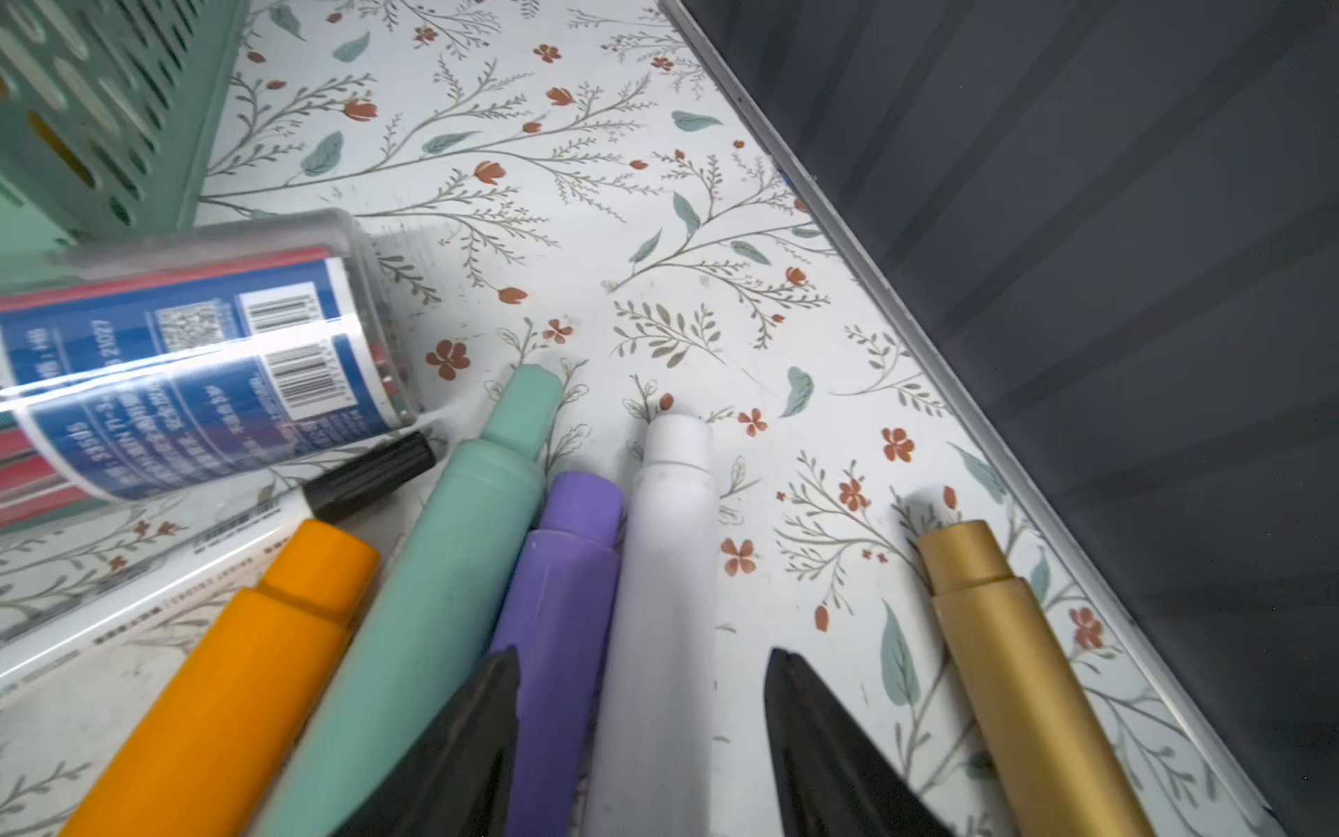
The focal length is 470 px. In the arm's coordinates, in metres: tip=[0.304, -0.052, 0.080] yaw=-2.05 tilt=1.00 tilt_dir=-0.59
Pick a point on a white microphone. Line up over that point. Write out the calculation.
White microphone: at (671, 551)
Spot straight below the gripper: (627, 683)
Offset right in the picture ≈ 0.012 m
Offset up in the picture ≈ 0.034 m
Picture right, in the arm's axes = (cos(yaw), sin(yaw)) = (cos(-2.05), sin(-2.05)) = (-0.461, -0.887)
Picture up, in the arm's axes = (-sin(yaw), cos(yaw)) = (0.887, -0.461)
Move = offset right × picture right + offset up × picture up = 0.012 × (-0.461, -0.887) + 0.034 × (0.887, -0.461) = (0.025, -0.026) m
Goal = tip + move = (0.304, -0.052) + (0.025, -0.026) = (0.329, -0.078) m
Length of the move = √(0.025² + (-0.026)²) = 0.036 m
Lined up before the move (within 0.02 m)? 0.036 ≥ 0.02, so no
